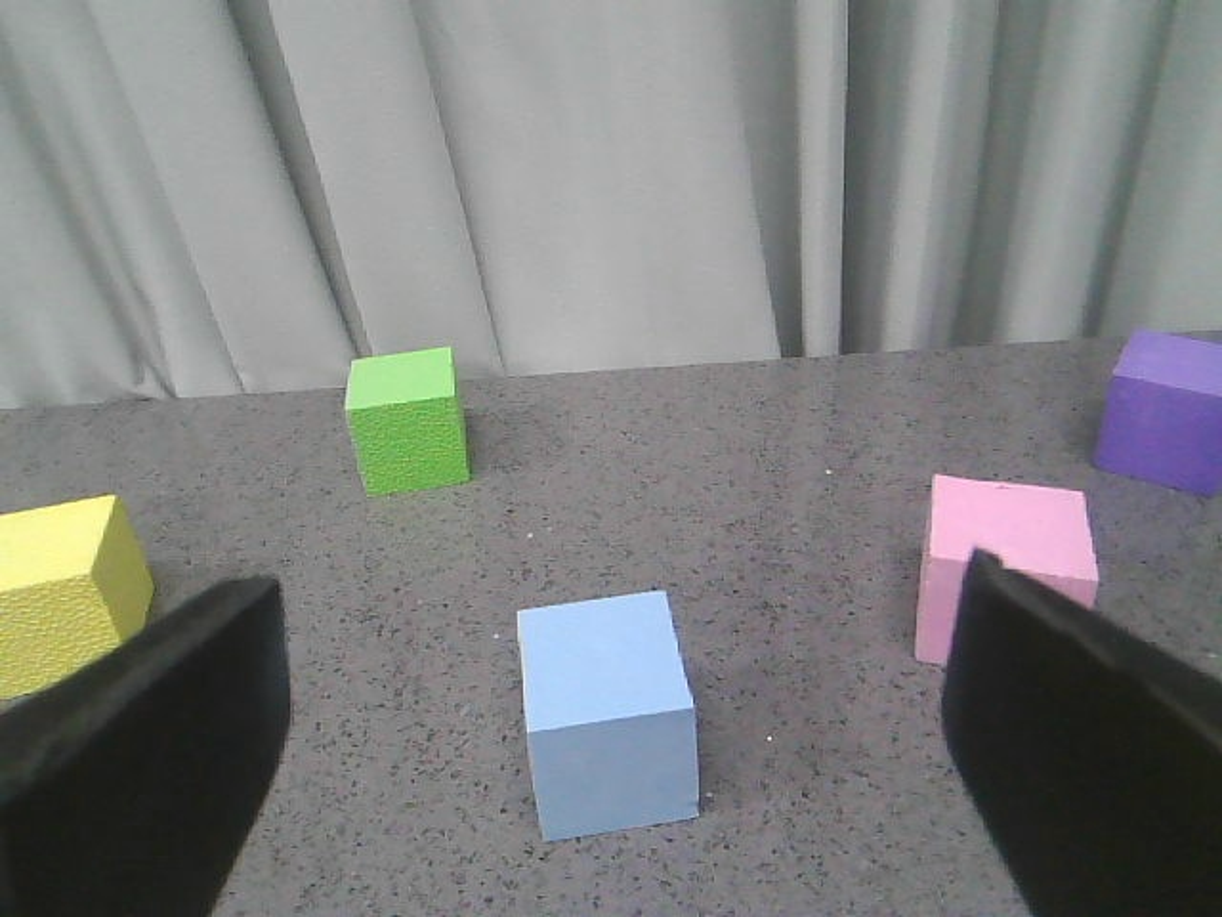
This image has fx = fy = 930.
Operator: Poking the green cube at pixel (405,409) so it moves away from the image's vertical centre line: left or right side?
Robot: right
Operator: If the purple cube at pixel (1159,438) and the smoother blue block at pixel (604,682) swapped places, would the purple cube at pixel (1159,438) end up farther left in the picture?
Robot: yes
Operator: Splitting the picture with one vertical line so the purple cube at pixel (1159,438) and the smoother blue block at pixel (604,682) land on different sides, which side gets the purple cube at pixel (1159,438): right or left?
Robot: right
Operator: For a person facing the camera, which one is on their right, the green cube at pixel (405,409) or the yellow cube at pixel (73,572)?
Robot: the yellow cube
